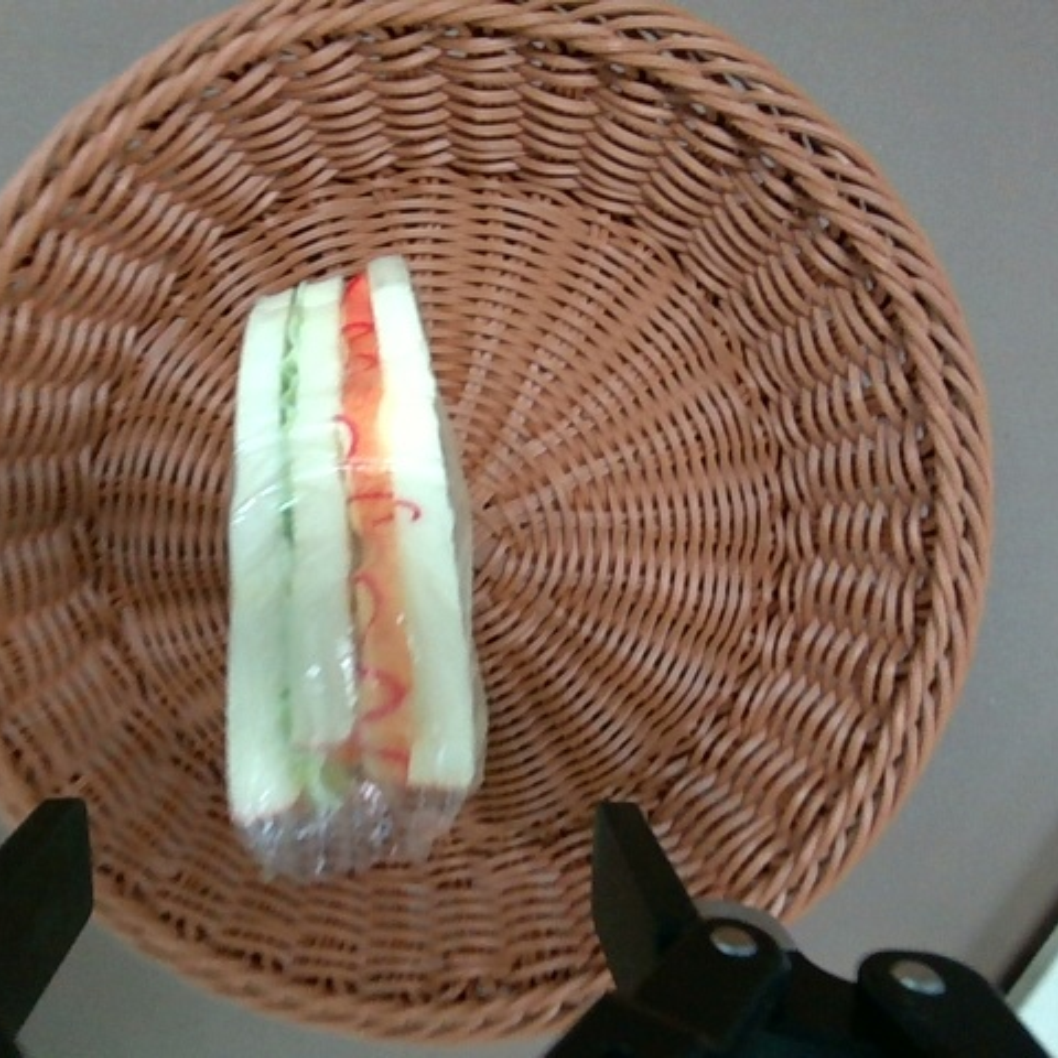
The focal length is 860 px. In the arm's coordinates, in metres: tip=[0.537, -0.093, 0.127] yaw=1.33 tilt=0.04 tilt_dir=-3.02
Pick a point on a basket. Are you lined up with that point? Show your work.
Basket: at (710, 386)
Spot straight below the gripper: (348, 814)
Error right in the image ≈ 0.103 m
Error up in the image ≈ 0.085 m
Image right, in the arm's axes = (cos(yaw), sin(yaw)) = (cos(1.33), sin(1.33)) = (0.238, 0.971)
Image up, in the arm's axes = (-sin(yaw), cos(yaw)) = (-0.971, 0.238)
Move = error right × image right + error up × image up = 0.103 × (0.238, 0.971) + 0.085 × (-0.971, 0.238) = (-0.058, 0.120) m
Target = tip + move = (0.537, -0.093) + (-0.058, 0.120) = (0.479, 0.027) m
Length of the move = √((-0.058)² + 0.120²) = 0.133 m
Lined up (within 0.02 m)? 0.133 ≥ 0.02, so no
